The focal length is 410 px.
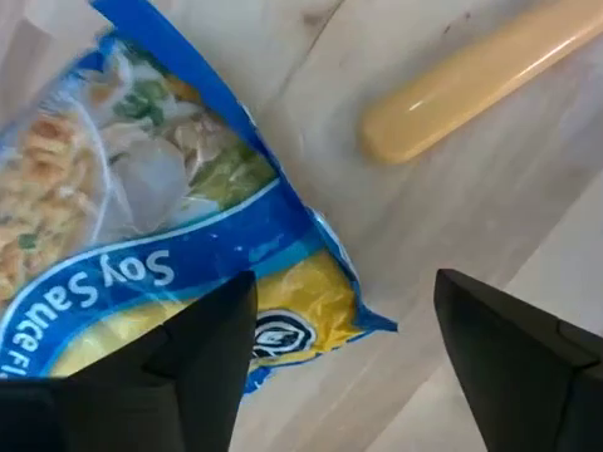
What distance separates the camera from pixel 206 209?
107 millimetres

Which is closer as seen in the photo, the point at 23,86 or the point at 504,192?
the point at 504,192

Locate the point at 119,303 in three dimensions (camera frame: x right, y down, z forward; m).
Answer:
(-0.049, 0.021, 0.112)

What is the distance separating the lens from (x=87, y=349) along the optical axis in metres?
0.116

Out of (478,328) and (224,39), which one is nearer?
(478,328)

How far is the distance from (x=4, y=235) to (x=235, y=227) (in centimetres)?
6.7

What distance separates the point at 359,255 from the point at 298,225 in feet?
0.107

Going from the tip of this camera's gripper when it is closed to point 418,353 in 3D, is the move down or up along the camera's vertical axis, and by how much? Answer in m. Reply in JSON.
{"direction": "down", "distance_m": 0.024}

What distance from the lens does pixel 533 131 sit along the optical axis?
0.117 m

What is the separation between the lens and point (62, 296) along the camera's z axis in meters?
0.113

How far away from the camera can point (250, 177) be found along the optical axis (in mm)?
107

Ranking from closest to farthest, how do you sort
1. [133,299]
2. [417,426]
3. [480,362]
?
[480,362], [133,299], [417,426]

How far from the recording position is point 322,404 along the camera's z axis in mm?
142

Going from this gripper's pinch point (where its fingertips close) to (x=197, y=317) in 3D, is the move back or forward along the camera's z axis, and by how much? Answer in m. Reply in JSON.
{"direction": "back", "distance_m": 0.030}

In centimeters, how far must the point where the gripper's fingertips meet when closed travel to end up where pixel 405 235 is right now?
3.0

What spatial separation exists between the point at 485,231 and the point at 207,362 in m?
0.092

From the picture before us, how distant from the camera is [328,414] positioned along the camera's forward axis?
0.142 m

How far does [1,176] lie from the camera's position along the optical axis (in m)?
0.116

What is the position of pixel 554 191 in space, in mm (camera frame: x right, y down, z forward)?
(75, -10, 118)

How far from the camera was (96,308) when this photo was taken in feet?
0.370

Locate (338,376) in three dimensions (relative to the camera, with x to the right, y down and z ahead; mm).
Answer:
(13, 51, 139)

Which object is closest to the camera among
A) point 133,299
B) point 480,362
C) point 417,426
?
point 480,362

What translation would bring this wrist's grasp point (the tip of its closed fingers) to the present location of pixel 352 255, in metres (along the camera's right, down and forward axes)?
(0.002, -0.008, 0.023)

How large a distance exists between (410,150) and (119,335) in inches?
3.82

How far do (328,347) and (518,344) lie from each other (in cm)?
5.1

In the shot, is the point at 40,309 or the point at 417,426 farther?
the point at 417,426

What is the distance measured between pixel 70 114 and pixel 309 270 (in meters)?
0.077
